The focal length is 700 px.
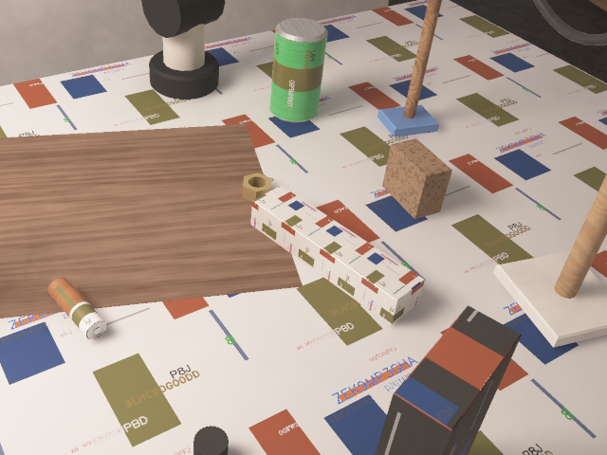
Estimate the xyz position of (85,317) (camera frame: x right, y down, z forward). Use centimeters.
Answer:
(-19.3, 8.0, 61.0)

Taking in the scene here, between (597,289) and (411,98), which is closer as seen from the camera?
(597,289)

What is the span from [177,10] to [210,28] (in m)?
0.401

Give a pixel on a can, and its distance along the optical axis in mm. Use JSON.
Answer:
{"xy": [297, 69], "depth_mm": 880}

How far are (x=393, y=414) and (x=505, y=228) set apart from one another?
0.442m

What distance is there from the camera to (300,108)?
91.7 centimetres

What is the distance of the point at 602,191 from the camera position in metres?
0.627

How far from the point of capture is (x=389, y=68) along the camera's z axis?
3.552ft

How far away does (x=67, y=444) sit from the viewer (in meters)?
0.536

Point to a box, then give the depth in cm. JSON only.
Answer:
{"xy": [416, 178], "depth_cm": 77.6}

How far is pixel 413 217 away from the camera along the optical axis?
0.799 metres

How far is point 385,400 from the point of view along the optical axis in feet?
1.973

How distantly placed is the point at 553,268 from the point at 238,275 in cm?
32.5

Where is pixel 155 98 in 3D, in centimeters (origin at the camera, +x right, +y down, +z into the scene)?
(-20.4, -17.8, 95.0)

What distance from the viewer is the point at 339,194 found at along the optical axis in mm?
821

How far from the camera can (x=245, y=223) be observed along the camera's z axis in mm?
764

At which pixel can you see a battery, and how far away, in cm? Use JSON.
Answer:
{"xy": [77, 308], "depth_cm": 61.7}

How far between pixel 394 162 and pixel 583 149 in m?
0.308

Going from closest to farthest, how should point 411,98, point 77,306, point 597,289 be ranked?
point 77,306 < point 597,289 < point 411,98

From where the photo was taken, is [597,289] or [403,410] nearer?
[403,410]
